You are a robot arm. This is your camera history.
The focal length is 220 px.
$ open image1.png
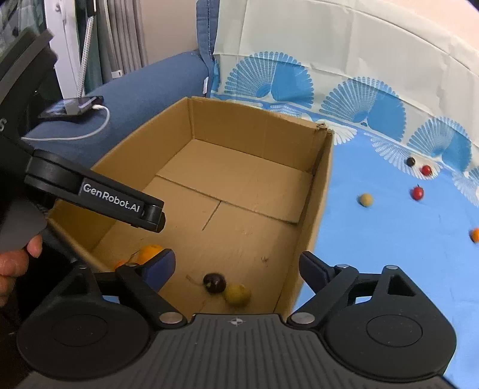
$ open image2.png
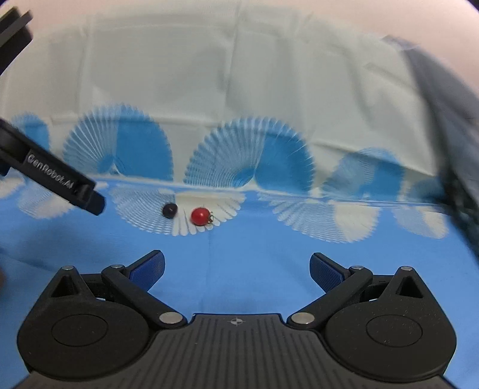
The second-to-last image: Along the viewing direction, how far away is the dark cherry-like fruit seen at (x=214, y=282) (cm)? 25
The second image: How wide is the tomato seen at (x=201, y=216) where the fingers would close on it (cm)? 4
